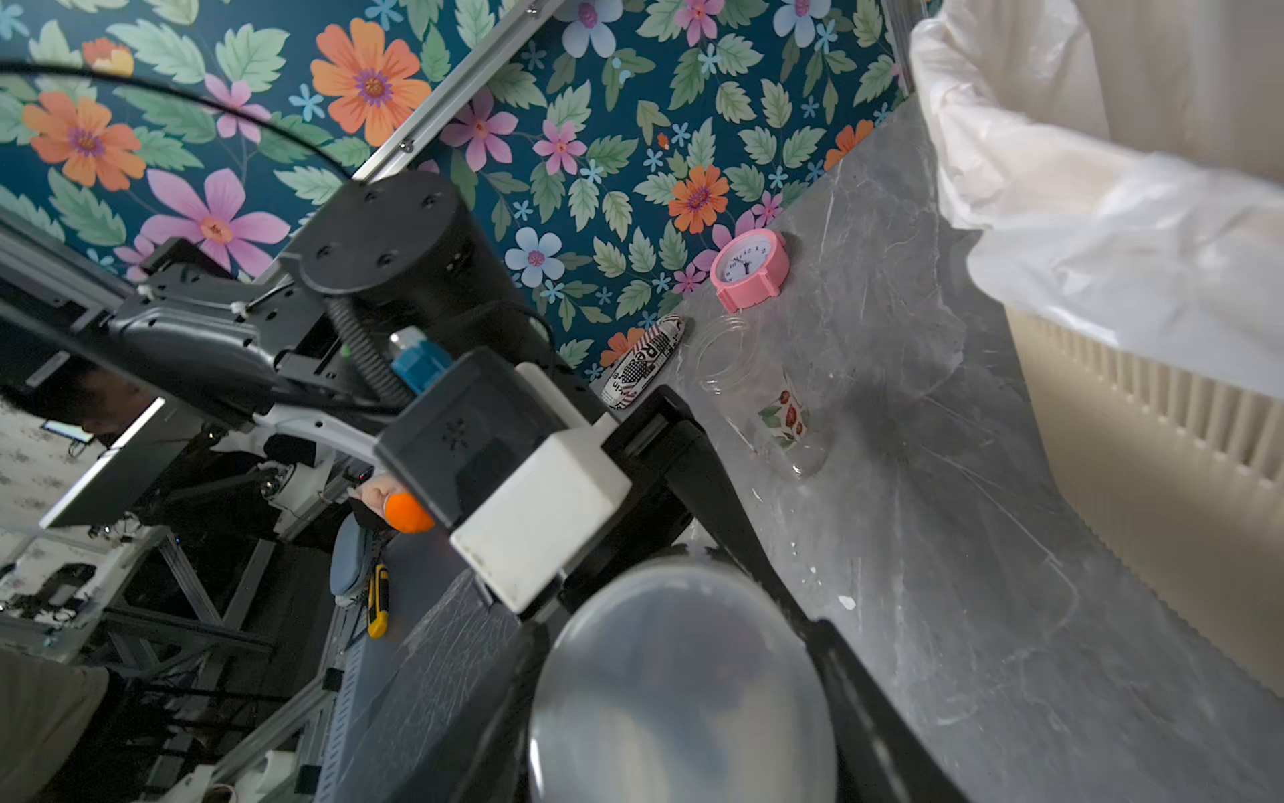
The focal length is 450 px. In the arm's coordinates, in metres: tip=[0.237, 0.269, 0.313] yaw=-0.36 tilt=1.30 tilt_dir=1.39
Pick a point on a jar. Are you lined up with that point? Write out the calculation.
Jar: pixel (746, 380)
Spot straight below the gripper: (934, 797)
Offset right in the picture ≈ -0.023 m
Offset up in the picture ≈ 0.226 m
Picture right, in the arm's axes = (cos(yaw), sin(yaw)) = (cos(-0.36), sin(-0.36)) = (0.936, -0.352)
Picture up, in the arm's axes = (-sin(yaw), cos(yaw)) = (0.352, 0.936)
Move = offset right · picture right + offset up · picture up = -0.023 · (0.936, -0.352) + 0.226 · (0.352, 0.936) = (0.058, 0.220) m
New position = tip + move = (0.237, 0.269) + (0.058, 0.220) = (0.295, 0.489) m
Distance to move = √(0.058² + 0.220²) = 0.228 m
Lined up (within 0.02 m)? 0.228 ≥ 0.02, so no
